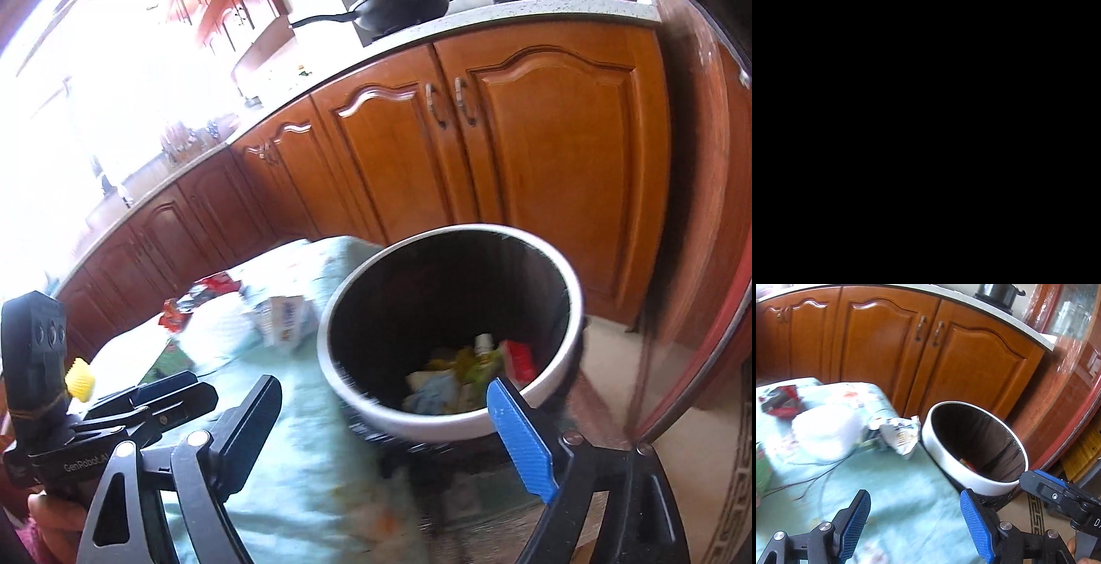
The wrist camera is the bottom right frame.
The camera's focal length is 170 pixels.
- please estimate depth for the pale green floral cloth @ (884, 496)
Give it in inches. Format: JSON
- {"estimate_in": 6.9}
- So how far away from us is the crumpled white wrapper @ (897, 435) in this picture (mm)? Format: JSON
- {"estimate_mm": 208}
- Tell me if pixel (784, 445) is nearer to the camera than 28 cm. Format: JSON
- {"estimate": true}
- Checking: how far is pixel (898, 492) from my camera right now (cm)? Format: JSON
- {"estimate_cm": 18.5}
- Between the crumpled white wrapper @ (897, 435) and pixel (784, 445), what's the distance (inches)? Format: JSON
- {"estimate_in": 6.4}
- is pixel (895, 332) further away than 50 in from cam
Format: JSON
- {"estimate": false}
